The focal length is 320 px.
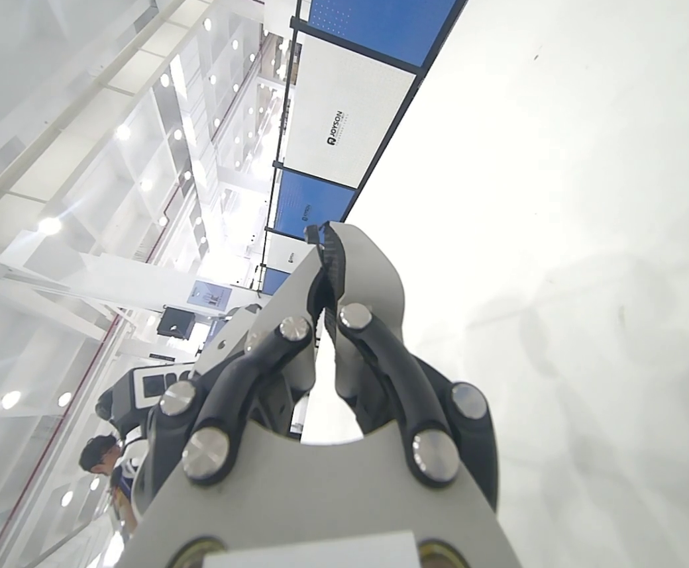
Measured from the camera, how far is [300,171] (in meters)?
3.138

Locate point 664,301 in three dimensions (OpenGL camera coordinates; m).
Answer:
(0.107, -0.005, -0.105)

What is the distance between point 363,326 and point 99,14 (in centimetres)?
829.3

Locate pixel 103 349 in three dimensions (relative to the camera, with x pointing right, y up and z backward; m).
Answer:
(-5.359, -1.445, -6.543)

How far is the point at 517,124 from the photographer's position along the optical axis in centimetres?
19.4

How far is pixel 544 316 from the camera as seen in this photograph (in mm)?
148

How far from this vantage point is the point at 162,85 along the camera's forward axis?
6.213 metres

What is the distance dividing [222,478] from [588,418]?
0.129 meters

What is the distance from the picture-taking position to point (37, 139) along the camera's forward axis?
188.29 inches

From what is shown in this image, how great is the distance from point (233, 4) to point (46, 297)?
776.4 cm

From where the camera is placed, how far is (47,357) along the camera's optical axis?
5.935 metres

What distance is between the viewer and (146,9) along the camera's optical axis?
562.3 cm

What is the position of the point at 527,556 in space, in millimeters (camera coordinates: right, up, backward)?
(72, -107, -133)

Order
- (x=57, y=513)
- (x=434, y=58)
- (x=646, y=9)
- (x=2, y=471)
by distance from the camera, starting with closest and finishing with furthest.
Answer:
1. (x=646, y=9)
2. (x=434, y=58)
3. (x=2, y=471)
4. (x=57, y=513)

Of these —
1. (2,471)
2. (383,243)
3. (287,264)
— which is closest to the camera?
(383,243)

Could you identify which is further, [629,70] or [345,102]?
[345,102]

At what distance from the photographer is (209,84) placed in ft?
21.763

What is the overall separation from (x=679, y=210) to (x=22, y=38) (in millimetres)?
7397

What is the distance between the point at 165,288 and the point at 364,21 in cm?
529.3

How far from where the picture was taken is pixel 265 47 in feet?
23.101

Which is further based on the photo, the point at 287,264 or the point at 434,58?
the point at 287,264

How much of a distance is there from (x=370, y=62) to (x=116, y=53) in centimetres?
666.0

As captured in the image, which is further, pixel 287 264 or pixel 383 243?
pixel 287 264
